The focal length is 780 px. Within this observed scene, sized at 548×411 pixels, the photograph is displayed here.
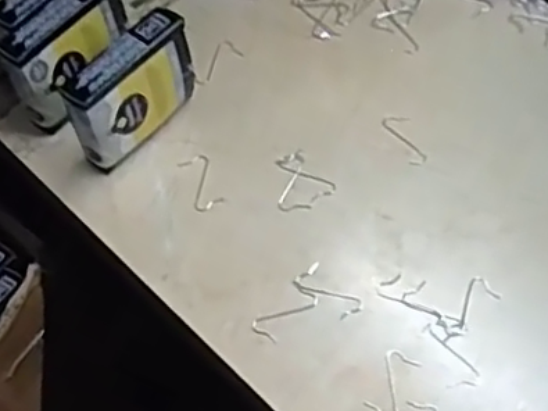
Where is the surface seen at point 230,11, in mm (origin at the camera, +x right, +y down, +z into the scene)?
(-26, -115, 503)

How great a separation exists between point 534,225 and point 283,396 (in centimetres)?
16.4

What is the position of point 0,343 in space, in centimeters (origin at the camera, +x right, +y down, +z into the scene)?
(-15.7, 8.1, 44.0)

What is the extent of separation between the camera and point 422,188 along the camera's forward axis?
432 mm

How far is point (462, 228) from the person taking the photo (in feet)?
1.369

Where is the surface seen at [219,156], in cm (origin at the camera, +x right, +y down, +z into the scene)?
(-3.0, -2.5, 44.5)

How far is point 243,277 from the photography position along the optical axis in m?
0.403

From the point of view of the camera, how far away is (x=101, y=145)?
0.420 m

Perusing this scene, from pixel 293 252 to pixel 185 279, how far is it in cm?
5.9

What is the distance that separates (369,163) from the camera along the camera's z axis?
0.441m

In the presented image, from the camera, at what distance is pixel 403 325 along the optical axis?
1.268ft

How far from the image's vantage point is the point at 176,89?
1.455 feet

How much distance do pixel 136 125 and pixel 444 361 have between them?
20.5 centimetres

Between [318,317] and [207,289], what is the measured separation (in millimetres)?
59

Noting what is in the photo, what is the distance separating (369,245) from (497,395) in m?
0.101

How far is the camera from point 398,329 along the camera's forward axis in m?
0.385

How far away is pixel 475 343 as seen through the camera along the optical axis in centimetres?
38.0

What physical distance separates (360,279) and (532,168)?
12.0 cm
